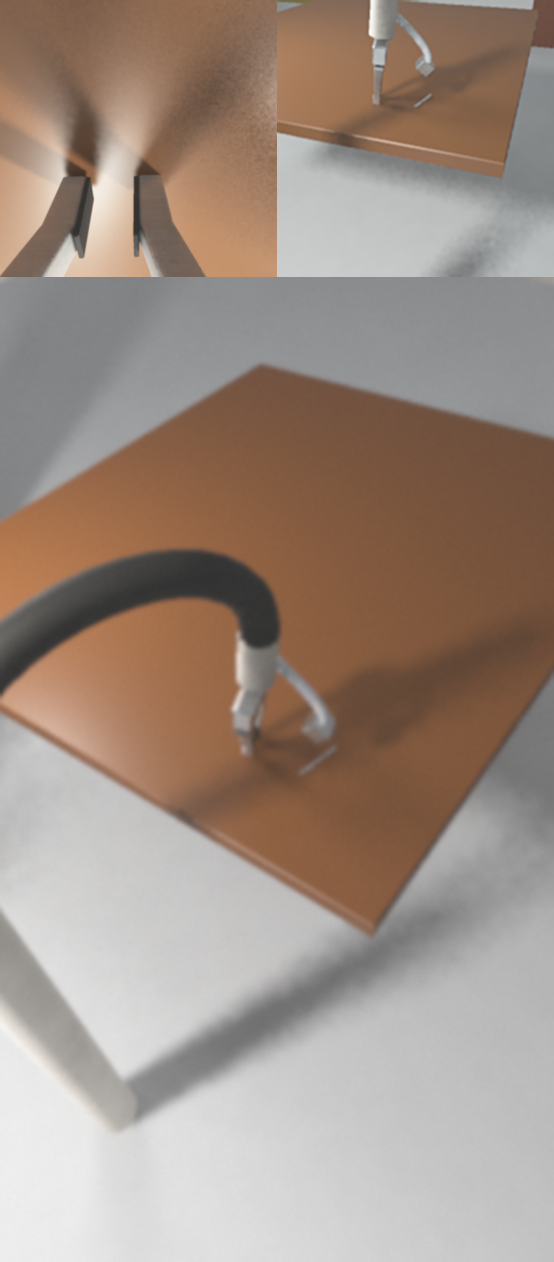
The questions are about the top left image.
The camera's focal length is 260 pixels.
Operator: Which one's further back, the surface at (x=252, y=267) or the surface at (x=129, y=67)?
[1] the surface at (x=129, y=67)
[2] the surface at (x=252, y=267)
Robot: 2
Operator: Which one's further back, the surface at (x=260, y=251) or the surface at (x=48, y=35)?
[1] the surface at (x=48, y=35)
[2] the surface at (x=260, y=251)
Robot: 2
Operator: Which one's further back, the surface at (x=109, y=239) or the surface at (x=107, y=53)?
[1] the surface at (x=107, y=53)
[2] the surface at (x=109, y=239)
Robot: 2
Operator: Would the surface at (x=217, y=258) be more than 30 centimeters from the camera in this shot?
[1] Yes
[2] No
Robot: 2
